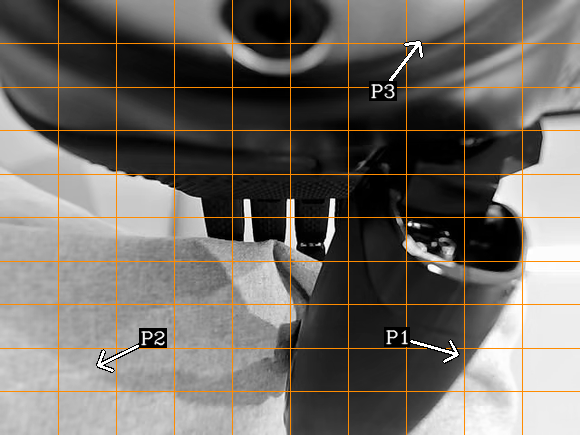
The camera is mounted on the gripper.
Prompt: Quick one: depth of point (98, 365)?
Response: Relative to the camera, point (98, 365) sits at a depth of 0.096 m.

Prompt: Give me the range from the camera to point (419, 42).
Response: As far as I can tell, point (419, 42) is 0.046 m from the camera.

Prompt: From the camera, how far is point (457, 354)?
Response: Looking through the camera, point (457, 354) is about 0.070 m away.

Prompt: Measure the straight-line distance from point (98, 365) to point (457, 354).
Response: As the crow flies, point (98, 365) to point (457, 354) is 0.115 m.

